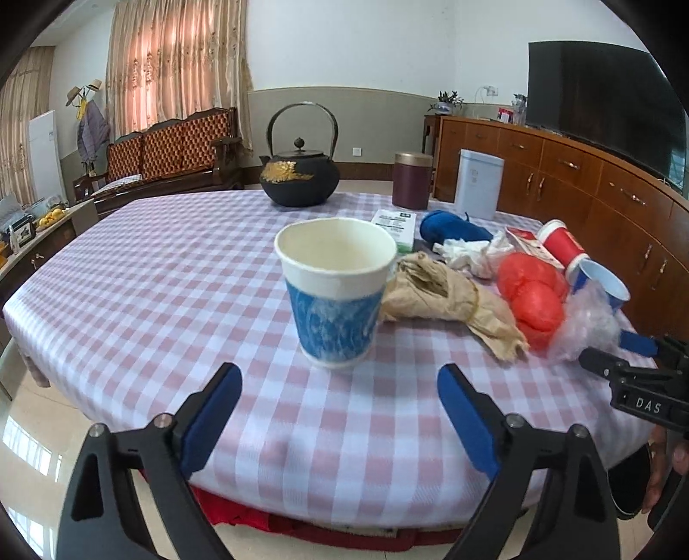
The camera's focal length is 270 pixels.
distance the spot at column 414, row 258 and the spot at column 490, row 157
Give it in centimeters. Estimated: 34.4 centimeters.
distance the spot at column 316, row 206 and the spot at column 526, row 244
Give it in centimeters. Estimated: 34.0 centimeters.
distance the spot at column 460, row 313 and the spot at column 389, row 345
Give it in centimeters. Estimated: 6.2 centimeters.
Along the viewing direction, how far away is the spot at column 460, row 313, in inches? That's 7.5 inches.
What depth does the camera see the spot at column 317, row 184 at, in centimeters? About 40.6 centimeters from the camera.
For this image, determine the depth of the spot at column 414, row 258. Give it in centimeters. Roughly 20.2 centimeters from the viewpoint.
